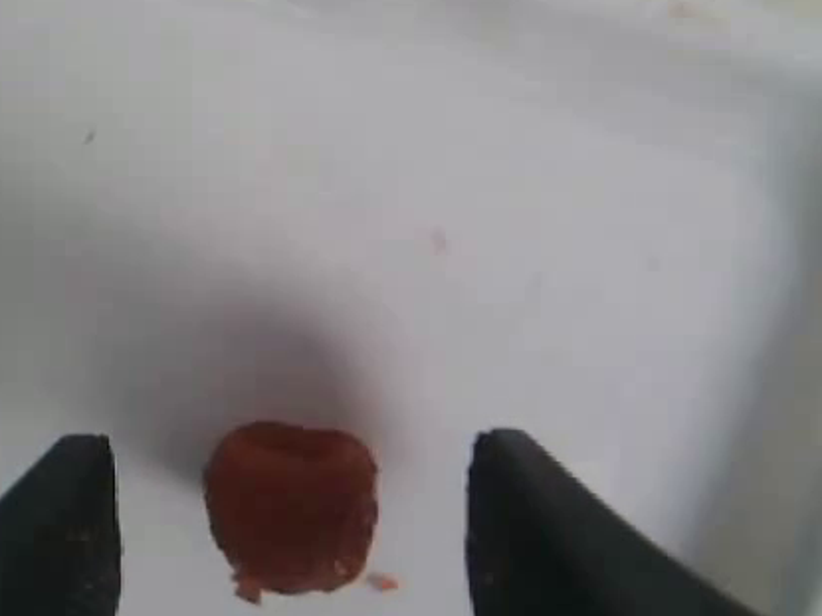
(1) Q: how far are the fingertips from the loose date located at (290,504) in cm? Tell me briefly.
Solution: The fingertips are 0.6 centimeters from the loose date located at (290,504).
